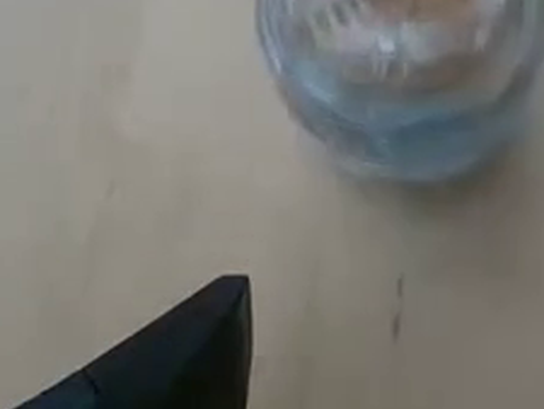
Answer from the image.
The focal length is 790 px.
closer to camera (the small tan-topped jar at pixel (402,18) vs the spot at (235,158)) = The small tan-topped jar at pixel (402,18).
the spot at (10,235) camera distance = 159 mm.
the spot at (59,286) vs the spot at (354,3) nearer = The spot at (354,3).
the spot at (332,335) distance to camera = 146 mm.
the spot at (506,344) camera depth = 140 mm.
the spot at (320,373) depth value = 145 mm.
